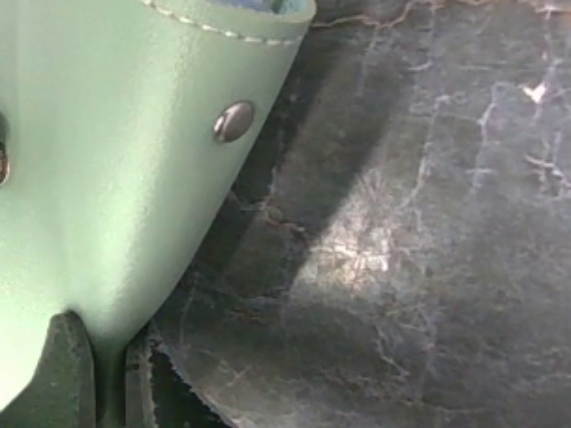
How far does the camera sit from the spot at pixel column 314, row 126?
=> 0.137 metres
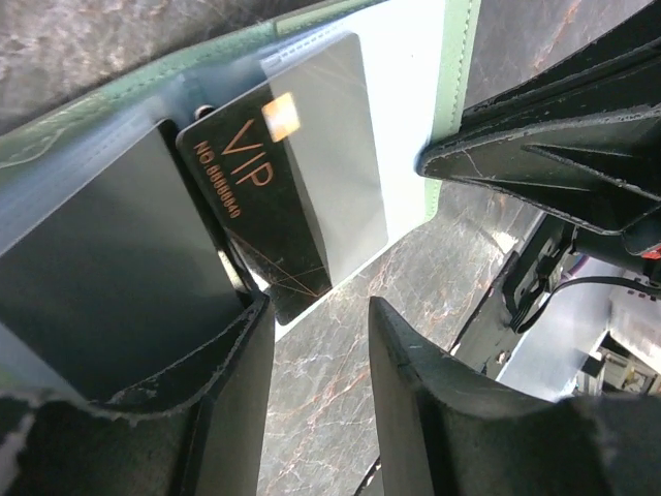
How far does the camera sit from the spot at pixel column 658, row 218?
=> 0.153 metres
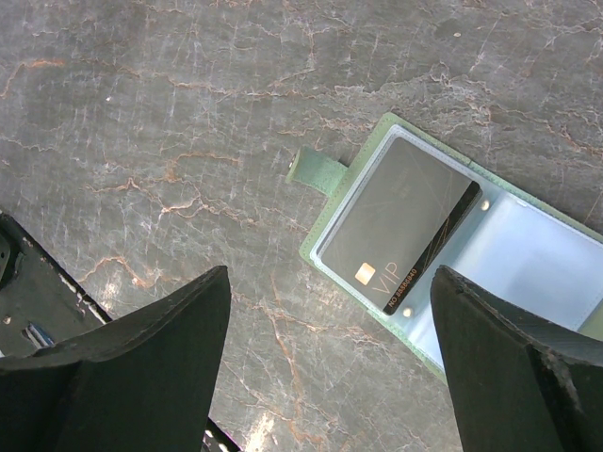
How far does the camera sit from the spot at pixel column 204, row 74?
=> 0.313 metres
